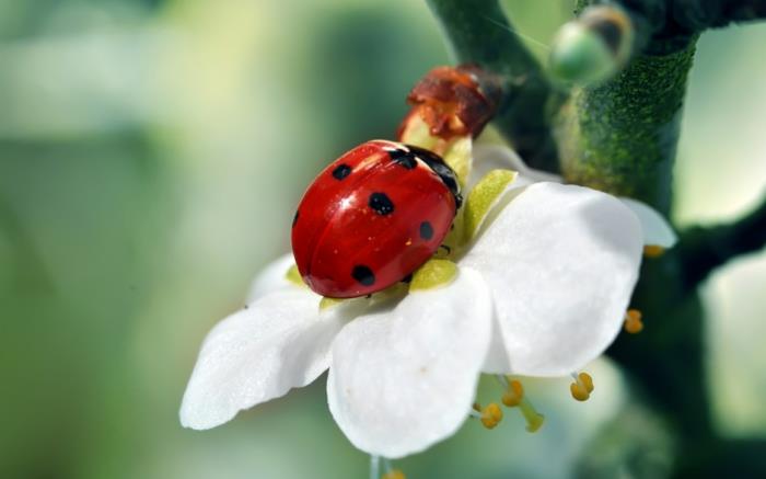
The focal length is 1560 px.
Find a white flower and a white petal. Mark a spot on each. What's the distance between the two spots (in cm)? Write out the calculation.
White flower: at (439, 331), depth ≈ 5.4 cm
White petal: at (558, 275), depth ≈ 5.5 cm
Offset across the image ≈ 0.5 cm
Depth offset = 5.5 - 5.4 = 0.1 cm
Straight-line distance = √(offset across the image² + depth offset²) = √(0.5² + 0.1²) = 0.5 cm
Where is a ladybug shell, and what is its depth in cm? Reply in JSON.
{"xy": [373, 219], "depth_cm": 5.7}
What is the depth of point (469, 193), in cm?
6.0
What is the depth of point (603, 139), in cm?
6.1
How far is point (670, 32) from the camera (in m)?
0.052
